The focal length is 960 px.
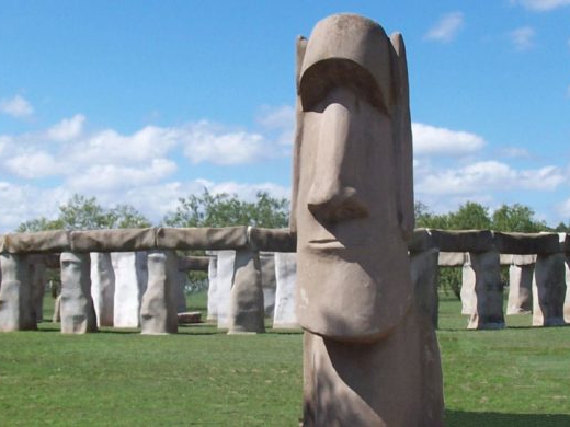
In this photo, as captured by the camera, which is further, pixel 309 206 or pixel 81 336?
pixel 81 336

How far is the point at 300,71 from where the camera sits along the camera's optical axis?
6276 millimetres

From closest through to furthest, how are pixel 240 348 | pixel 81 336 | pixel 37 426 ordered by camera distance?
pixel 37 426 < pixel 240 348 < pixel 81 336

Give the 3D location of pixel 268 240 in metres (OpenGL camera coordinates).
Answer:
(-0.34, -0.53, -19.01)

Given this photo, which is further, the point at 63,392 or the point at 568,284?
the point at 568,284

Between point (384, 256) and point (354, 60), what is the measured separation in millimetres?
1221

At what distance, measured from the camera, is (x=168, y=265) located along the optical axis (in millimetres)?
19464

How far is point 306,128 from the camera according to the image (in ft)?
20.6

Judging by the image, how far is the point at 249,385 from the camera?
1085 centimetres

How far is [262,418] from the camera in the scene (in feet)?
28.5

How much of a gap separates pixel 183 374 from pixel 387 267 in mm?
6578

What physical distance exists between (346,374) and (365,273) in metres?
0.65

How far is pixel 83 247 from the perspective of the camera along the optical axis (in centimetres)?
1958

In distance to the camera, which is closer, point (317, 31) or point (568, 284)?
point (317, 31)

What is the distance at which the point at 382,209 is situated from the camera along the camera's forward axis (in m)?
5.88

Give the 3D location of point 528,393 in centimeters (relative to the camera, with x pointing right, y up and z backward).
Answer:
(260, -192, -1025)

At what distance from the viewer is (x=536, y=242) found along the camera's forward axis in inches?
856

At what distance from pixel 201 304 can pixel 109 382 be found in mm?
30318

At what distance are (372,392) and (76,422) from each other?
3.73 meters

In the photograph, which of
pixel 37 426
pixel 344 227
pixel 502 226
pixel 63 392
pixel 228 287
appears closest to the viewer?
pixel 344 227

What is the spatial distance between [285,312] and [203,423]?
1423 cm

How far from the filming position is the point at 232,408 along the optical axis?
926 cm

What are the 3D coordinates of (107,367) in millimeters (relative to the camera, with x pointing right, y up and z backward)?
(-2354, -2048, -12690)
